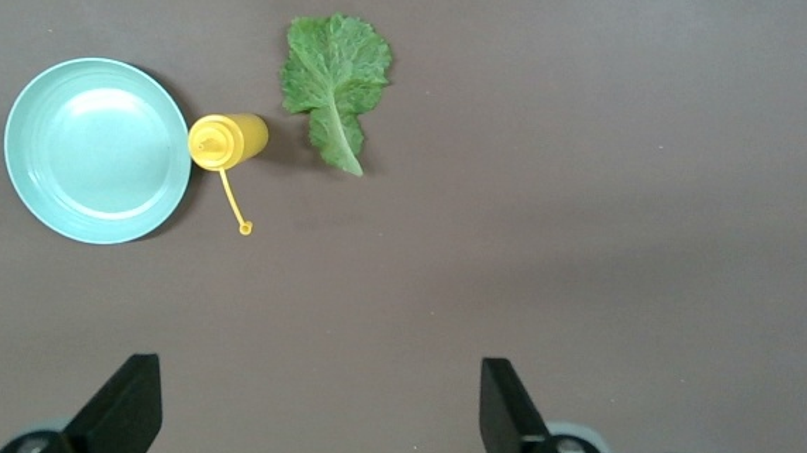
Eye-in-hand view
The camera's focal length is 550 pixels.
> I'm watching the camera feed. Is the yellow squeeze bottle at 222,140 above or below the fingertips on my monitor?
above
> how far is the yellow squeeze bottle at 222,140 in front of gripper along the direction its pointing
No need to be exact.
29 centimeters
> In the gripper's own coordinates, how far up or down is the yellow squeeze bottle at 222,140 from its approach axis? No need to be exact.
up: 5 centimeters
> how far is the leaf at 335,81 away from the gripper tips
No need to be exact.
44 centimeters
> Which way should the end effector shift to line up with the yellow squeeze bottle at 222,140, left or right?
left
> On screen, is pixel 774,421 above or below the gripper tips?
below
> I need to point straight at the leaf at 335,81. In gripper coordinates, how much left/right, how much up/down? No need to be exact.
left: 1 centimeter; up: 11 centimeters
